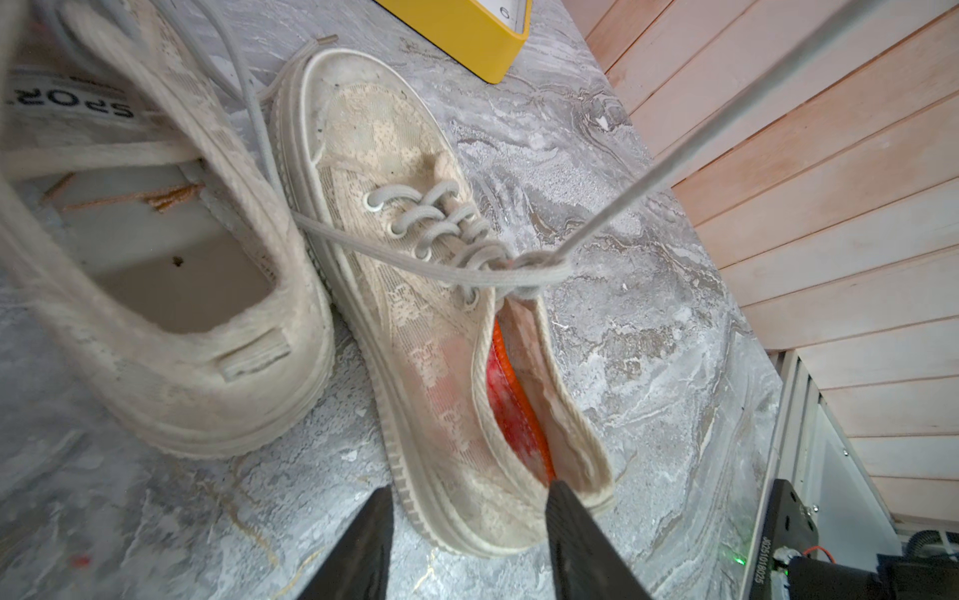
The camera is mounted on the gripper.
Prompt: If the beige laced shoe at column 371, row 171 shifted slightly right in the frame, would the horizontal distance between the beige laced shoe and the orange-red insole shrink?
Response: Yes

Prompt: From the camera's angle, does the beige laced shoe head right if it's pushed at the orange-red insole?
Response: Yes

